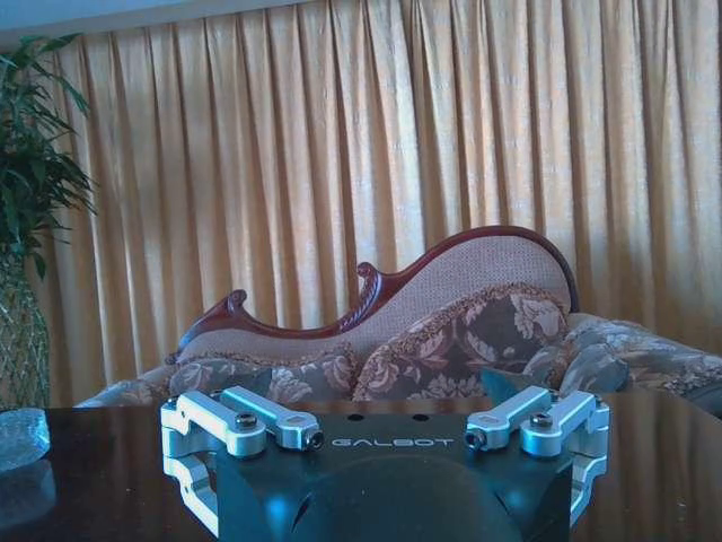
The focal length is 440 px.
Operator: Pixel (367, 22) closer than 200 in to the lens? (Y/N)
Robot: Y
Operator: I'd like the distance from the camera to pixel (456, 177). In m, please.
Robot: ~2.285 m
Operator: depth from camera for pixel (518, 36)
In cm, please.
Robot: ~221.3 cm
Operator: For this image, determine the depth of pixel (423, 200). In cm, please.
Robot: ~224.1 cm
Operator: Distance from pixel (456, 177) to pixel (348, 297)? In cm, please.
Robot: ~84.3 cm
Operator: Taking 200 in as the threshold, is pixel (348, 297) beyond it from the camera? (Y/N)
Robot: N
